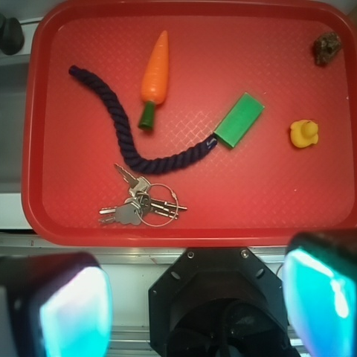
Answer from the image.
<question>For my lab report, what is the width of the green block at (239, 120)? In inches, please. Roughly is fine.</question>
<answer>1</answer>
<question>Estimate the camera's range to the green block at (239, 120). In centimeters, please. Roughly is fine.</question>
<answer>28</answer>
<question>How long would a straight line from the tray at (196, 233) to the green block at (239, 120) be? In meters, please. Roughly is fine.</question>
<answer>0.14</answer>
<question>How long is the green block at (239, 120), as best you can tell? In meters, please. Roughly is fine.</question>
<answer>0.06</answer>
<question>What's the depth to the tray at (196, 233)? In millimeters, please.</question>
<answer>273</answer>
